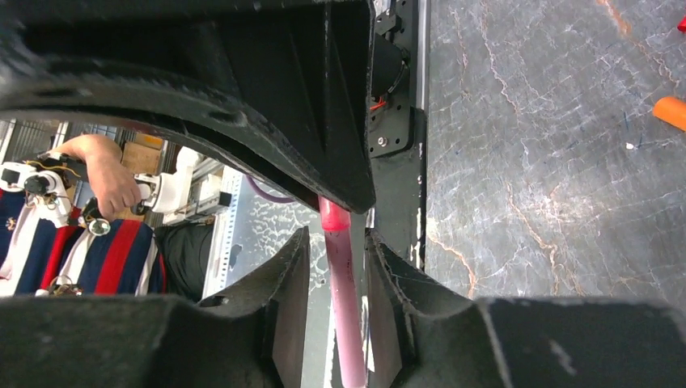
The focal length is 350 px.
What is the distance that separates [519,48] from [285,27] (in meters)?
0.269

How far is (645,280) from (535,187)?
0.087 meters

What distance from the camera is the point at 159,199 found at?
0.905 m

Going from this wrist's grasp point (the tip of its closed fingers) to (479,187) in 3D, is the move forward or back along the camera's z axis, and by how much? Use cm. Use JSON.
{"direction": "forward", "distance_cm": 14.9}

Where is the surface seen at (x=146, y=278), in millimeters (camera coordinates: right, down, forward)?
(-522, 224, 933)

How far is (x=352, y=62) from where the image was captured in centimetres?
12.2

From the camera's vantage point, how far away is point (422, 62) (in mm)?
385

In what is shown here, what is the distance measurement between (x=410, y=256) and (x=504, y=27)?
227 mm

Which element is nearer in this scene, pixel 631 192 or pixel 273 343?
pixel 273 343

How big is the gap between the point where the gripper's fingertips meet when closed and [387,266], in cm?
5.3

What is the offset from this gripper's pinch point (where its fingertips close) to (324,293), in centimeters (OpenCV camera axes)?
(-1.8, 10.4, 27.7)

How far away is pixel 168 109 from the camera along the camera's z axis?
7.7cm

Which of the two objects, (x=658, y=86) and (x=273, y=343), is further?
(x=658, y=86)

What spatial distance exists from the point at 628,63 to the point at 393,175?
0.211 metres

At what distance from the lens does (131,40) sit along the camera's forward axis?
0.066 metres

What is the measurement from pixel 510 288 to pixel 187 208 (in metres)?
0.827

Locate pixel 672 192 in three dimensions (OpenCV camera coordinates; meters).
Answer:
(0.192, -0.001, 0.201)

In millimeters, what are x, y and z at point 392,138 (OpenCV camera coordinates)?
(56, -62, 381)

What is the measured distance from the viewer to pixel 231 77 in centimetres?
7.8

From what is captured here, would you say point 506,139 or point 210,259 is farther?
point 210,259

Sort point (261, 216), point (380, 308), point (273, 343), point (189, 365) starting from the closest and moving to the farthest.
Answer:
point (189, 365), point (273, 343), point (380, 308), point (261, 216)

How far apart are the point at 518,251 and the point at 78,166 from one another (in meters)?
0.942

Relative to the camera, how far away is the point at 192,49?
74 mm

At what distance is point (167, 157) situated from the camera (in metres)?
3.181

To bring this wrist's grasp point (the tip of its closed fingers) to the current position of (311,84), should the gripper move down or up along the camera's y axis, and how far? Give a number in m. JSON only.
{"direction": "up", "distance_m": 0.051}

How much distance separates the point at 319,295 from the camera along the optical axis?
17.04 inches

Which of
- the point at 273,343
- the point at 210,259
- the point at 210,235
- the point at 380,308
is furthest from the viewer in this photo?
the point at 210,235
